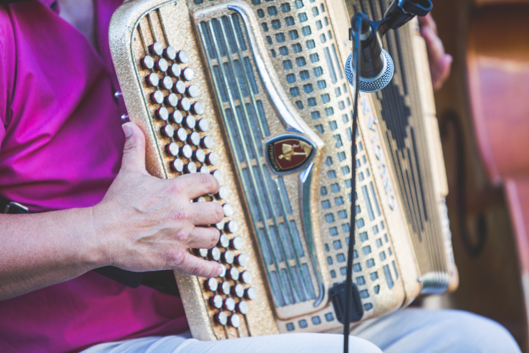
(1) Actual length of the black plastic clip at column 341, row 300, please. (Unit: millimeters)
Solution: 52 millimeters end to end.
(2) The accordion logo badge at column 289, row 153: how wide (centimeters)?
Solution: That'd be about 5.7 centimeters.
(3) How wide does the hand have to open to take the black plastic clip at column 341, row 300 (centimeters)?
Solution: I'd say 3.7 centimeters.
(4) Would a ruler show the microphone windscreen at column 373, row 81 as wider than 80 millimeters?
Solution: No.
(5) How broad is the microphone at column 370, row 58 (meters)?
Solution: Looks like 0.047 meters.
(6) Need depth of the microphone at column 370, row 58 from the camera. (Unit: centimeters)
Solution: It's roughly 76.6 centimeters from the lens.
